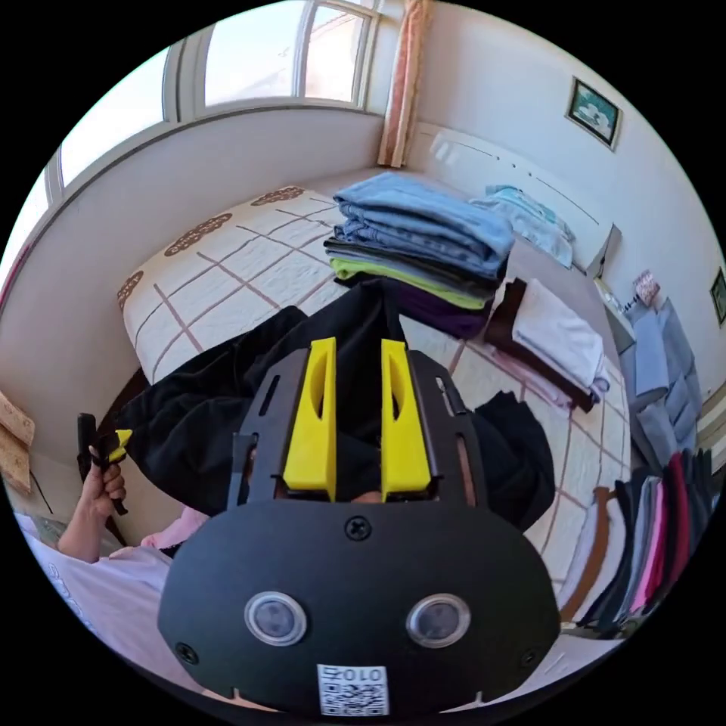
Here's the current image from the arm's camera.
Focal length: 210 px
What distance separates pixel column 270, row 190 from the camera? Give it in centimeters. 80.1 centimeters
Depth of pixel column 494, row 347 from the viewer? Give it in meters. 0.411 meters
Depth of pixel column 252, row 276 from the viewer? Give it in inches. 19.2 inches
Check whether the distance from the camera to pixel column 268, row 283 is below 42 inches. yes
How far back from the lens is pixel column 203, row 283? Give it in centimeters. 46.6 centimeters
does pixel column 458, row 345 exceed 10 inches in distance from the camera yes
